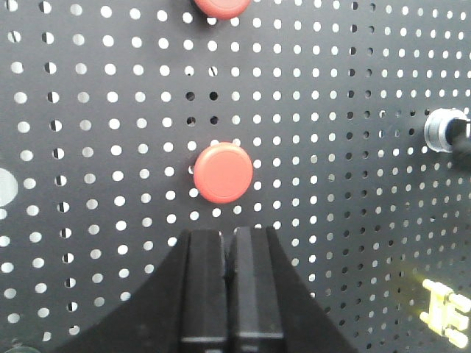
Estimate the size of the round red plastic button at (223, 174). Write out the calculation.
Actual span ~ 4.0 cm
Edges: (223, 143), (223, 203)
Apparent span = 203 - 143 = 60 px
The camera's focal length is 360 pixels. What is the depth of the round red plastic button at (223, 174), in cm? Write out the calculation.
Distance = focal length * actual span / apparent span = 360 * 4.0 / 60 = 24.0 cm
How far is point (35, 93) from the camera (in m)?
0.198
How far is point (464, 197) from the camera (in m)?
0.354
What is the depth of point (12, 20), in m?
0.189
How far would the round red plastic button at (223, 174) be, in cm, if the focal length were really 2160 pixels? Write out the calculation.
Distance = focal length * actual span / apparent span = 2160 * 4.0 / 60 = 144.0 cm
